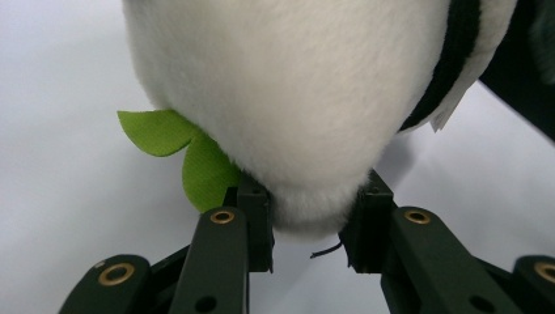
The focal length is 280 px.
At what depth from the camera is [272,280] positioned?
0.488 ft

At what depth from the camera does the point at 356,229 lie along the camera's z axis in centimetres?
8.2

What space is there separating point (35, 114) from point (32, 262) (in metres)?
0.07

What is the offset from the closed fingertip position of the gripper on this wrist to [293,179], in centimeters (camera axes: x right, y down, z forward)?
(-0.5, 0.1, -1.4)

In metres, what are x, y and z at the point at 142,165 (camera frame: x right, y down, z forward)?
(-0.072, 0.005, 0.153)

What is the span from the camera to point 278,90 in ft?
0.28

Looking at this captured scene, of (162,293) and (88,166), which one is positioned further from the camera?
(88,166)

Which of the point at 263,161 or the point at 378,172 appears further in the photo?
the point at 378,172

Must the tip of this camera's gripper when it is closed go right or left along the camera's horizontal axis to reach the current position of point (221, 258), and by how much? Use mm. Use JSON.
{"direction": "left", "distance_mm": 22}

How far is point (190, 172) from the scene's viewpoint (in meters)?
0.10

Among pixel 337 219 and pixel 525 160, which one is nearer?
pixel 337 219

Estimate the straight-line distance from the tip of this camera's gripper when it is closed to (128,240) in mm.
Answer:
88

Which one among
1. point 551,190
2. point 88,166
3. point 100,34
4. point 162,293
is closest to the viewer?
point 162,293

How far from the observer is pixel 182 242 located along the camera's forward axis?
141 mm

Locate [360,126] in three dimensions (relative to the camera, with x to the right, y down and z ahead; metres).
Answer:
(0.028, -0.010, 0.094)

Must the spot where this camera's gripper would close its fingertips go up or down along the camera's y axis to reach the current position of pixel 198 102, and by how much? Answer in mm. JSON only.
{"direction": "up", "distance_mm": 27}

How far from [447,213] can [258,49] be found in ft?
0.76

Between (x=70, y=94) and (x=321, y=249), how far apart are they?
0.556 feet

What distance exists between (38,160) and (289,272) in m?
0.14

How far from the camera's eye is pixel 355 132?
95 mm

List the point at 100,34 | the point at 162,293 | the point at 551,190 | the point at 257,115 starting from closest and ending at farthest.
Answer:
the point at 162,293 → the point at 257,115 → the point at 100,34 → the point at 551,190

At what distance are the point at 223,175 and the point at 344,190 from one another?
44 mm

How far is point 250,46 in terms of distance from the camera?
0.268 ft

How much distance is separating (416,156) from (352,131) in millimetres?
202

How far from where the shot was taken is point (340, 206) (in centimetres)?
9.1

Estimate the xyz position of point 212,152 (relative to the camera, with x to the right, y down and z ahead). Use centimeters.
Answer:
(-2.3, -0.1, 10.2)

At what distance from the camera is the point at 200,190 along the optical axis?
10.5 cm
